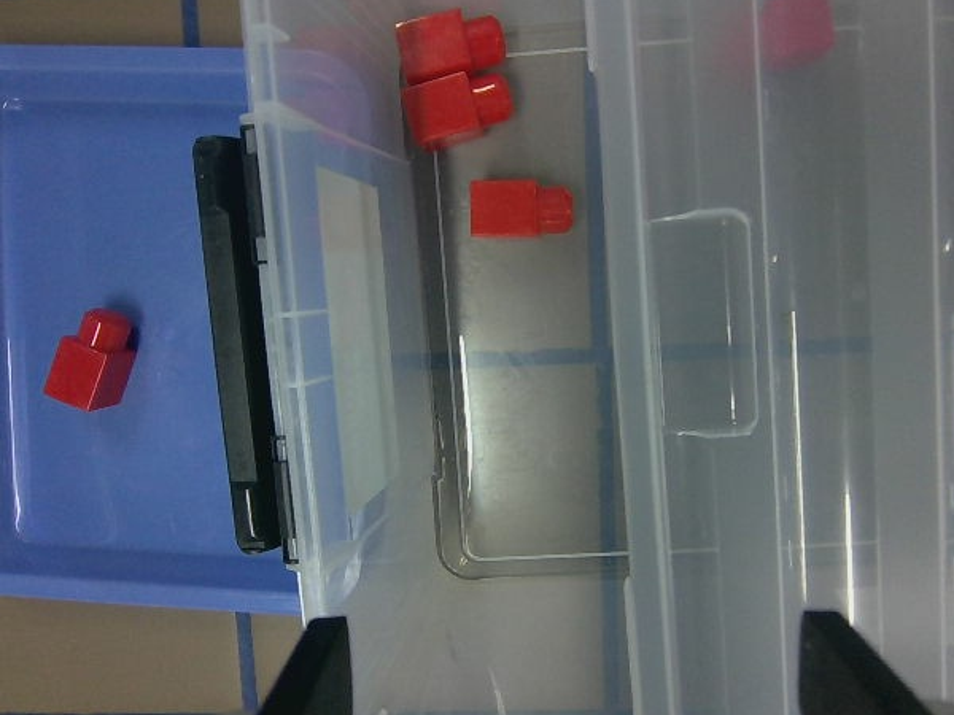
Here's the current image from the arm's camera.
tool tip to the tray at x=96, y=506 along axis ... 31 cm.
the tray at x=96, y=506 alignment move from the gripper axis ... Left: 29 cm and down: 7 cm.
